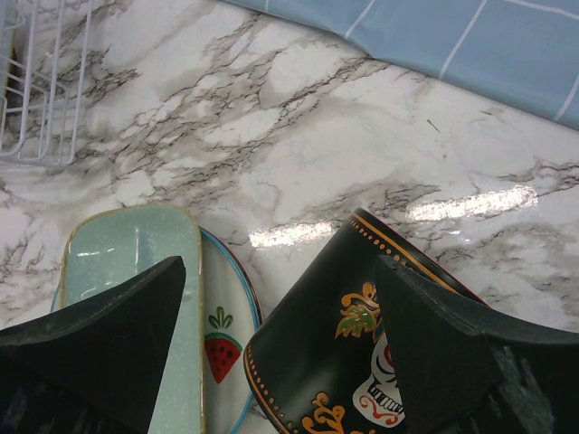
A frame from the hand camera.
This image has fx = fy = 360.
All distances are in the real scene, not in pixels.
distance from the spot at (256,268) to the spot at (76,45) is roughly 0.33 metres
From the lens, the spot at (387,372) is about 0.16 metres away.
Looking at the spot at (226,60) and the spot at (26,195), the camera sits closer to the spot at (226,60).
In the depth comparison of the spot at (363,101) and the spot at (76,45), the closer one is the spot at (363,101).
The photo places the spot at (256,268) at a depth of 0.30 metres.
The spot at (172,176) has a depth from the camera of 0.33 metres.
The spot at (363,101) and the spot at (226,60) sit about 0.14 metres from each other.
